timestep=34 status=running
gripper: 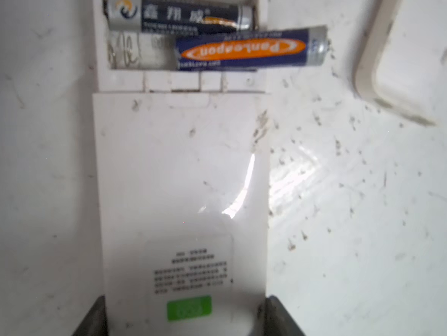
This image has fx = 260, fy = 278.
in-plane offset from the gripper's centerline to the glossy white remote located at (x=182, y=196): Left 0.0 inches, then up 1.7 inches.
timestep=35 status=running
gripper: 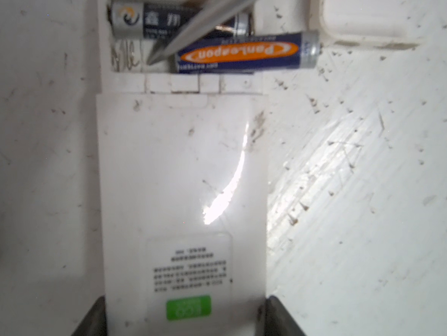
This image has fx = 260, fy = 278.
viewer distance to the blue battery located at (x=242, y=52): 3.0 inches.
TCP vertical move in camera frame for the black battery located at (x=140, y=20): Up.
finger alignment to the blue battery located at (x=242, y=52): Right 0.7 inches, then up 3.2 inches.
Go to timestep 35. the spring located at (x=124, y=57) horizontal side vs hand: Left.
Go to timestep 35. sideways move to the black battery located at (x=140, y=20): Left 0.5 inches.
